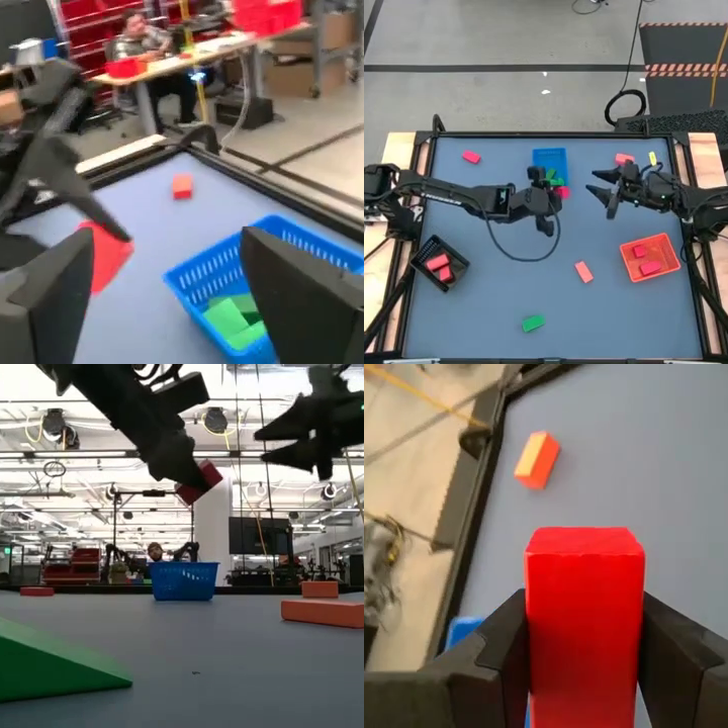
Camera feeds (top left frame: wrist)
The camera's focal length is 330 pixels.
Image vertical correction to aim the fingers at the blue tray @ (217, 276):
down
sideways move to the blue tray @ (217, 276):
right: 0.075 meters
